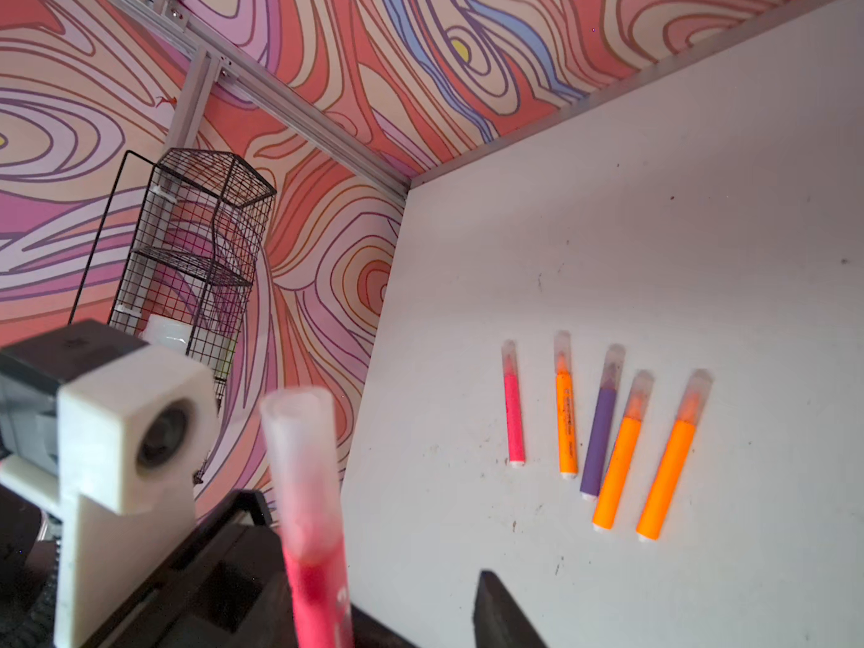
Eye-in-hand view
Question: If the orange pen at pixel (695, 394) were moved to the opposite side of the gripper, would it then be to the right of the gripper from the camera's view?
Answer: no

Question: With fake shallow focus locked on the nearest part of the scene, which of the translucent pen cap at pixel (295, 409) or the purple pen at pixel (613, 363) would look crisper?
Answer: the translucent pen cap

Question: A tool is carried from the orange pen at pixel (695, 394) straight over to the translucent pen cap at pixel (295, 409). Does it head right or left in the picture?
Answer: left

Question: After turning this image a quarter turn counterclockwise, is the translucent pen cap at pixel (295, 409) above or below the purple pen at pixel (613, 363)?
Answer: below

